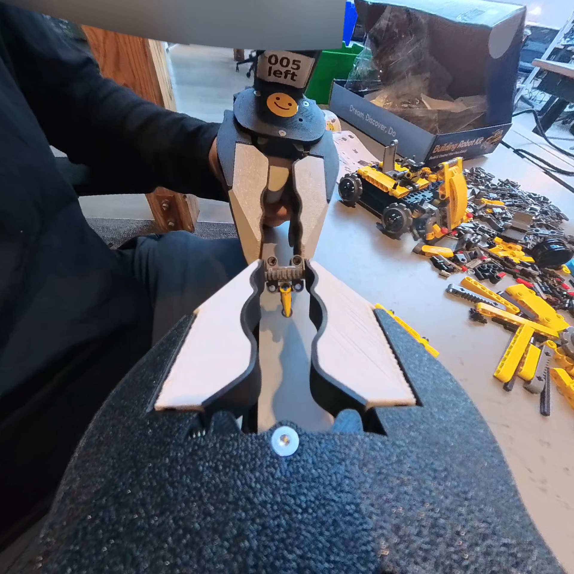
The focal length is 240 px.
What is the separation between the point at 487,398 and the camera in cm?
19.0

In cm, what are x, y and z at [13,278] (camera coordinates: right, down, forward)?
(-18.1, -0.6, 15.9)

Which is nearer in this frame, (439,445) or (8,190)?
(439,445)

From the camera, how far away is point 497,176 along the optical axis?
18.26 inches

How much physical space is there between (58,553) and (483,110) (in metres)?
0.66

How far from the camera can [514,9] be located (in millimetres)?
316

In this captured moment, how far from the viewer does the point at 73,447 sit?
18.4 cm

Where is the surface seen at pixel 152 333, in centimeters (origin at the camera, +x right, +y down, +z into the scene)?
(-16.0, 5.5, 28.5)

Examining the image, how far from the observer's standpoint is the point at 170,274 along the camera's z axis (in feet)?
1.16

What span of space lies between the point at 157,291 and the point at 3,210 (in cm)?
17.9

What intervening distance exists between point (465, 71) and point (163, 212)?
1.17m

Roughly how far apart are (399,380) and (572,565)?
0.19 meters

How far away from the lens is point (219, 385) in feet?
0.22

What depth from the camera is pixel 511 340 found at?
0.743 ft

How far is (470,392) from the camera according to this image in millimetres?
191

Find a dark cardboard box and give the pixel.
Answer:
[435, 93]

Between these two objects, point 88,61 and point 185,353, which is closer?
point 185,353

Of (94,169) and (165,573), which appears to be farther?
(94,169)

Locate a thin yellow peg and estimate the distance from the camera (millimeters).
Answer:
(285, 300), 152 millimeters
